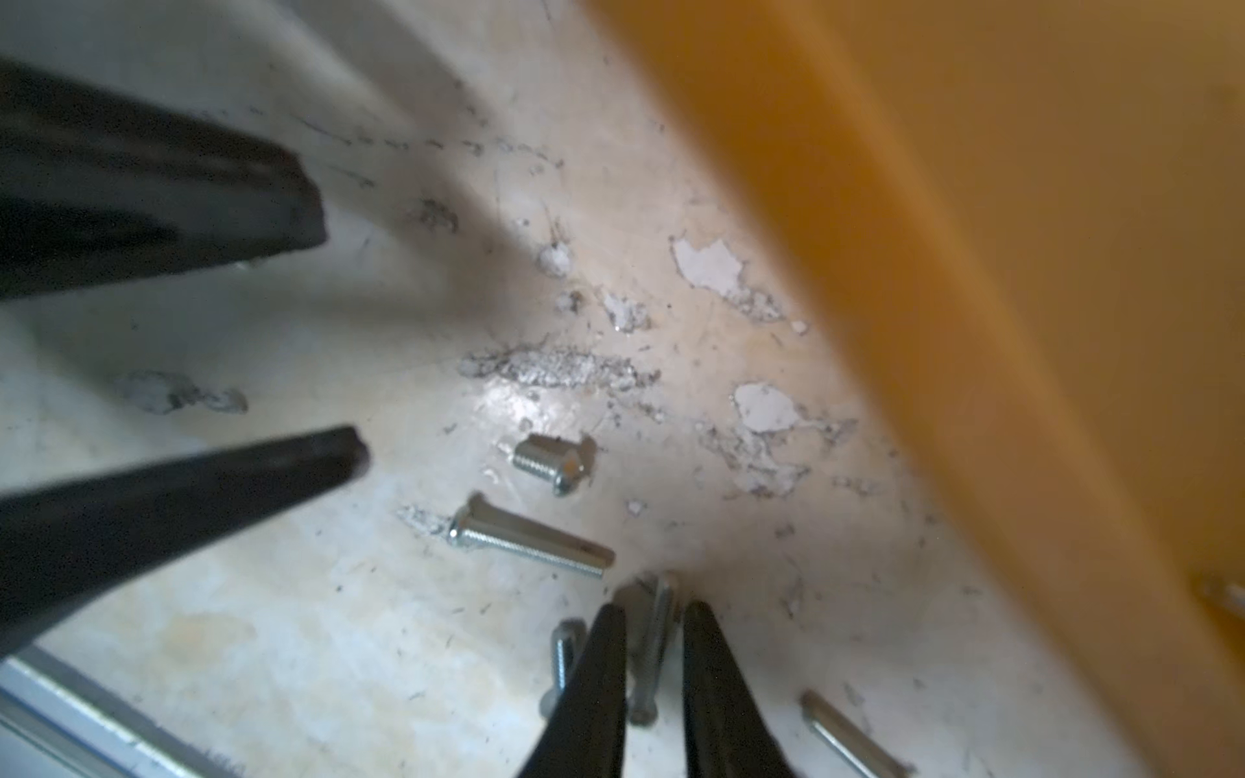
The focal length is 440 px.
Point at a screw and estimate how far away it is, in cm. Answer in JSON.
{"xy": [486, 525], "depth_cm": 9.0}
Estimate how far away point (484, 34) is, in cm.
7.6
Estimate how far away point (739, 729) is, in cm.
6.2
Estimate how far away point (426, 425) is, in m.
0.09
